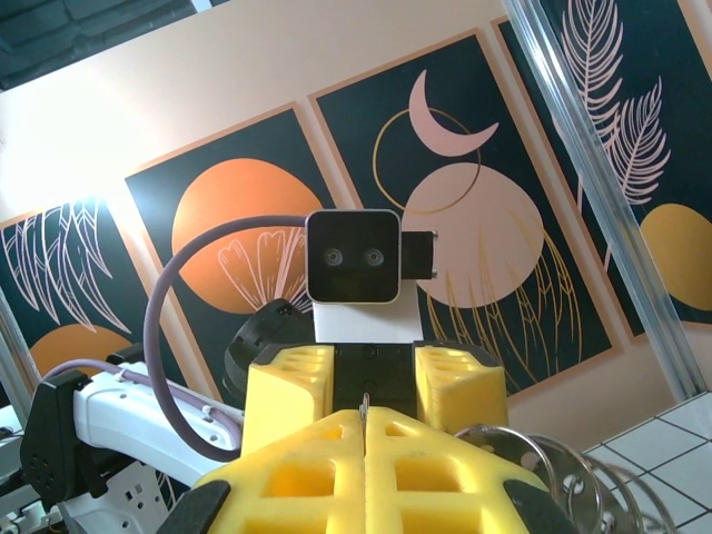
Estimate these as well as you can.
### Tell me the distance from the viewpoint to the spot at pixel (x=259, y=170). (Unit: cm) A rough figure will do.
Around 74 centimeters.

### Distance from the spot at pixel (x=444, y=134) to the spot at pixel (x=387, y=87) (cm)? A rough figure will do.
Around 13 centimeters.

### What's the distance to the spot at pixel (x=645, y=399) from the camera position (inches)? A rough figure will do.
Around 30 inches.

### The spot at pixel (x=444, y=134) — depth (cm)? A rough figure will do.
Around 77 centimeters.

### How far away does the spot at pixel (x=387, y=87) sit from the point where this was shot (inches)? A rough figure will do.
Around 30 inches.

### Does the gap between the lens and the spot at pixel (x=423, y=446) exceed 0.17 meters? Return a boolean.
False

